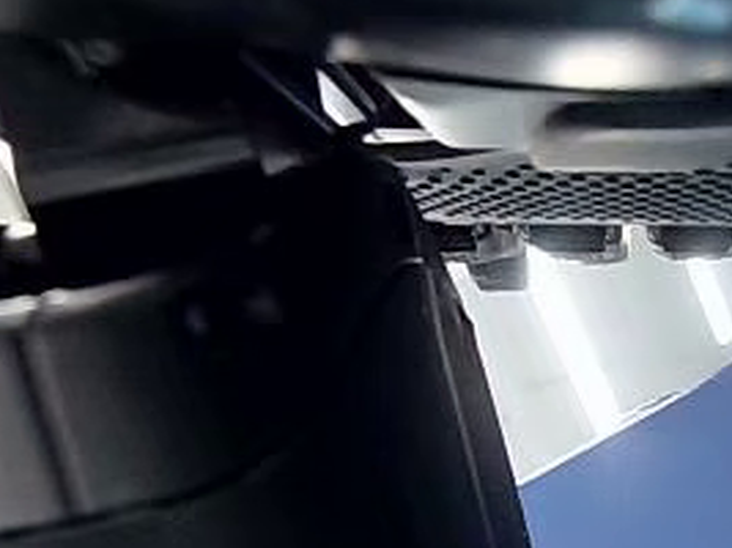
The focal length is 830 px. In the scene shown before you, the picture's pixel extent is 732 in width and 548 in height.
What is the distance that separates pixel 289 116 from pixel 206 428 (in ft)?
0.074

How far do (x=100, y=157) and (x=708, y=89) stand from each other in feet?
0.133

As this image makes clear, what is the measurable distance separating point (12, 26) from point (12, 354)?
0.89 inches

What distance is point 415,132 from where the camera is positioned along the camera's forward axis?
7.3 centimetres

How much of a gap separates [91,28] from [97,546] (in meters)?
0.034

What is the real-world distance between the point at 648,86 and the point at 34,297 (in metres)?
0.043

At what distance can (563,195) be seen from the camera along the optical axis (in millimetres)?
90

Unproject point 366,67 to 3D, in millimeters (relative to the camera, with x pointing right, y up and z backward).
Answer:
(0, 14, -63)

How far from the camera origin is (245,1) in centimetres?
5.9

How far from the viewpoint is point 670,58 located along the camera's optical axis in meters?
0.053

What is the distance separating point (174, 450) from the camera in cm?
5.5

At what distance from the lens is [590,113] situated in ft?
0.202

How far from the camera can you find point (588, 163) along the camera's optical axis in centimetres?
6.6

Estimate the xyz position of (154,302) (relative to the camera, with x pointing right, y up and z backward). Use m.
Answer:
(-0.012, -0.002, -0.055)

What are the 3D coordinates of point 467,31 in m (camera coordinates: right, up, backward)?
(0.007, 0.016, -0.058)

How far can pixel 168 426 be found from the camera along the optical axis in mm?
55

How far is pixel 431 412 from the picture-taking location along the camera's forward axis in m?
0.069
